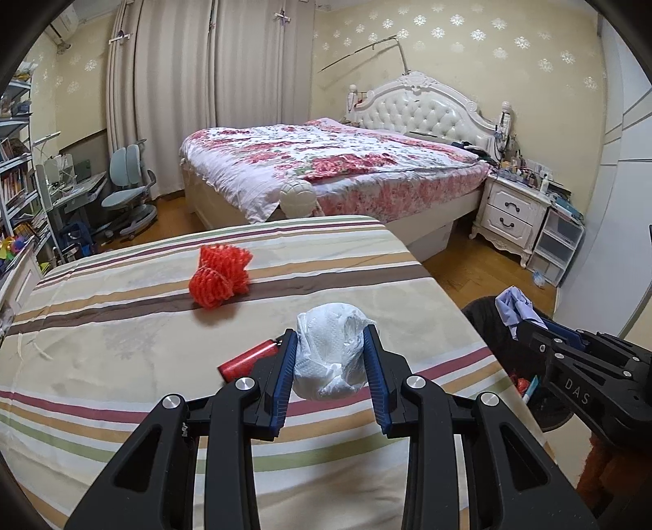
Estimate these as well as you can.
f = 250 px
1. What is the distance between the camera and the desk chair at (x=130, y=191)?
about 1590 millimetres
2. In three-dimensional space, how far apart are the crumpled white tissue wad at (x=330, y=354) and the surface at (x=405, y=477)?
about 117 millimetres
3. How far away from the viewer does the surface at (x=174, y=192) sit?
about 2289 millimetres
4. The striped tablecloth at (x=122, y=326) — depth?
about 212 millimetres
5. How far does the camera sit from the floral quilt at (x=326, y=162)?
about 750 millimetres
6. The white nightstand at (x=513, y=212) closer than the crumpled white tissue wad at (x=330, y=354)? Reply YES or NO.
NO
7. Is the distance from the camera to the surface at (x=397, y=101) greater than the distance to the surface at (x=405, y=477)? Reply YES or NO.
YES
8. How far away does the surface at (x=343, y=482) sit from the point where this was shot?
about 122 millimetres
